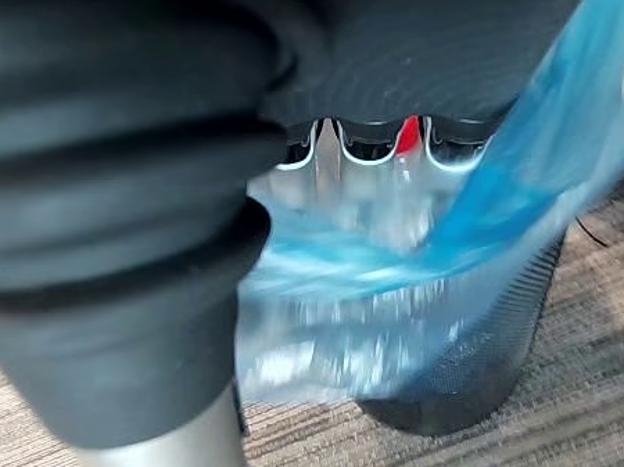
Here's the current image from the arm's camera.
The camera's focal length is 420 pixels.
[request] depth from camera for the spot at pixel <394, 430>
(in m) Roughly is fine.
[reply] 0.34 m.
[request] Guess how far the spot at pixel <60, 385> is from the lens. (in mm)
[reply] 69 mm.
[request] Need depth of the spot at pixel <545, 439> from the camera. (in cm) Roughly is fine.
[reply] 30 cm.
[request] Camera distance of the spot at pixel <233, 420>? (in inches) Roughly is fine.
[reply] 3 in.
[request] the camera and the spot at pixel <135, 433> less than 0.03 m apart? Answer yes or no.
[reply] No.
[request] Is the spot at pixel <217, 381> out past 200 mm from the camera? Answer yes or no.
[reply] No.
